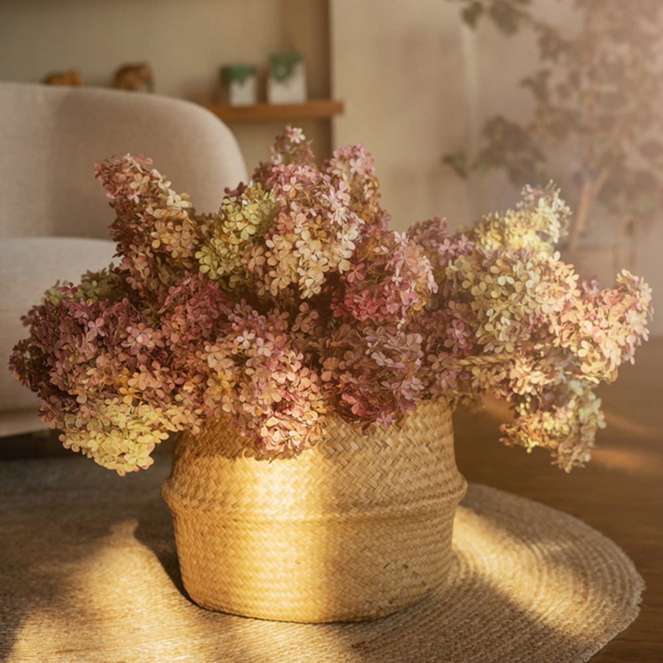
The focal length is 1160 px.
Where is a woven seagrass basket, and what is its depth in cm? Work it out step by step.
Location: (316, 518)
Endpoints: (176, 537), (459, 500)
Size in pixels = sqrt((459 - 176)^2 + (537 - 500)^2) = 285 px
Physical size ≈ 30.2 cm
Distance = focal length * physical size / size in pixels = 1160 * 30.2 / 285 = 122.9 cm
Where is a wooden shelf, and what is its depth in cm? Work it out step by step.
Location: (279, 111)
Endpoints: (207, 109), (344, 108)
Size in pixels = sqrt((344 - 207)^2 + (109 - 108)^2) = 137 px
Physical size ≈ 40.5 cm
Distance = focal length * physical size / size in pixels = 1160 * 40.5 / 137 = 342.9 cm
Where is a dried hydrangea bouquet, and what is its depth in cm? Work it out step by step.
Location: (321, 373)
Endpoints: (24, 382), (632, 355)
Size in pixels = sqrt((632 - 24)^2 + (382 - 355)^2) = 609 px
Physical size ≈ 61.8 cm
Distance = focal length * physical size / size in pixels = 1160 * 61.8 / 609 = 117.7 cm
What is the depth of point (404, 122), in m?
3.502
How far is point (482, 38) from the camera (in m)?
3.468
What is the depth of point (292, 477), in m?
1.200
